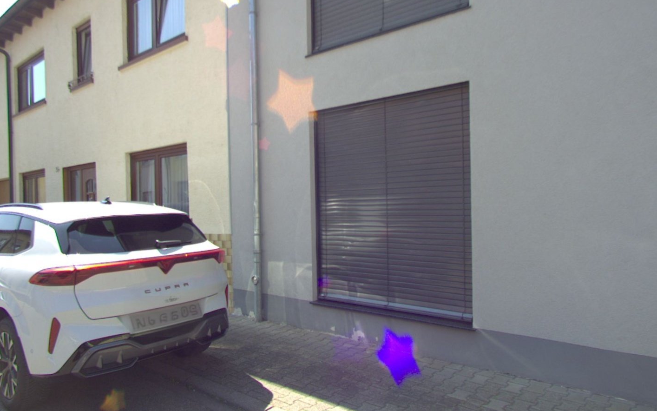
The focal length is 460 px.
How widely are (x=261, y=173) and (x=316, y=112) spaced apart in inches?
42.2

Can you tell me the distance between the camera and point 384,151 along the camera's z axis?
16.5 ft

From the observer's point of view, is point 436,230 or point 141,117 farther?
point 141,117

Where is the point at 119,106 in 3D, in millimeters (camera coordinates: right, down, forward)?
(-3903, -1799, 8367)

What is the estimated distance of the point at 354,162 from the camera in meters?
5.18

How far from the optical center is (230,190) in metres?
6.34

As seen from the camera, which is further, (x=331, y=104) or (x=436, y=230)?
(x=331, y=104)

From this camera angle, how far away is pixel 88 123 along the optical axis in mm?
9226

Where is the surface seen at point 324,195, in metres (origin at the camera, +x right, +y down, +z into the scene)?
(-0.05, -0.11, 5.43)

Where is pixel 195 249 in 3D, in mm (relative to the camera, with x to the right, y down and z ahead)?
(-1114, 360, 3814)

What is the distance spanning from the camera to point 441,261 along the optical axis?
4.59 m

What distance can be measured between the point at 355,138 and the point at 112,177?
18.2 feet

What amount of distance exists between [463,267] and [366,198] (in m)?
1.25

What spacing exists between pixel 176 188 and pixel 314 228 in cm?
372

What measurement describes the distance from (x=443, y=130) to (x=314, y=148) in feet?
5.19

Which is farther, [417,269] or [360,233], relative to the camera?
[360,233]

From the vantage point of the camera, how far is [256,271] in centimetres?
585

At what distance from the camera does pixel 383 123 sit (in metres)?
4.99

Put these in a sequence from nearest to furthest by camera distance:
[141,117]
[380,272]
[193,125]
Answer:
[380,272], [193,125], [141,117]

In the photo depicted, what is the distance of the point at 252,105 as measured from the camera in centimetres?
589

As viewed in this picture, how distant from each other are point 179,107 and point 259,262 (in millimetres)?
2902

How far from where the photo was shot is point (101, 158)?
29.0ft

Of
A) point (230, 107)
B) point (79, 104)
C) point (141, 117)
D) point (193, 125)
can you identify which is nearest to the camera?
point (230, 107)
